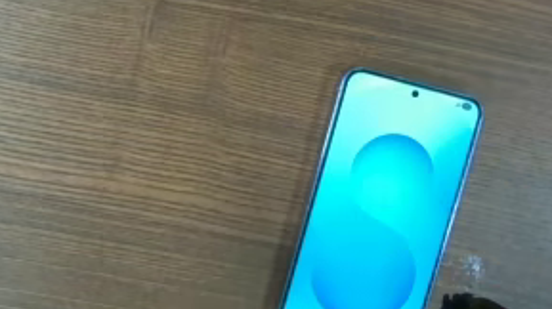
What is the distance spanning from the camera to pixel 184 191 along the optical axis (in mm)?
301

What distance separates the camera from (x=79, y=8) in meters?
0.278

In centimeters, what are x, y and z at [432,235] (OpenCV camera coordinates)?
(7.4, 3.9, 32.3)

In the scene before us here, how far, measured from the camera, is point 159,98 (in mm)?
292

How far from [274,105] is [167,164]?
5.9 centimetres

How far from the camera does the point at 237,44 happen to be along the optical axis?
0.975ft

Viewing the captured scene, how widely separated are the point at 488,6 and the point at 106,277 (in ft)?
0.755

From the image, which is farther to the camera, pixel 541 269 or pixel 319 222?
pixel 541 269

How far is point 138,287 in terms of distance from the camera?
30.2cm

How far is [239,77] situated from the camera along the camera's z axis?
0.300 meters

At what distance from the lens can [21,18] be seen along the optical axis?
0.272m

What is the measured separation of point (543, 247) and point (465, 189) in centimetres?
5.2

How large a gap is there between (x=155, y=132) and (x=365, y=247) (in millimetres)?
116

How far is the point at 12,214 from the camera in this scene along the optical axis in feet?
0.931

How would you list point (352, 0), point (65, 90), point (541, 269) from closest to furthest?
point (65, 90)
point (352, 0)
point (541, 269)

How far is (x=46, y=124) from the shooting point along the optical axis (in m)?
0.282

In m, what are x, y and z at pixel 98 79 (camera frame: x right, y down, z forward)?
(-0.084, -0.036, 0.284)

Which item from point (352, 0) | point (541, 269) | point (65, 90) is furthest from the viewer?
point (541, 269)

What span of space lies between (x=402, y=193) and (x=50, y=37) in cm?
18.5

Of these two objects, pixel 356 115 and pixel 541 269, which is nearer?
pixel 356 115

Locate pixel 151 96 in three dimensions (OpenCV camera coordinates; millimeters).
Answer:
(-60, -28, 291)

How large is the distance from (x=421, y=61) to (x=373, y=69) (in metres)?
0.025

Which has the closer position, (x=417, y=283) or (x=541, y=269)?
(x=417, y=283)
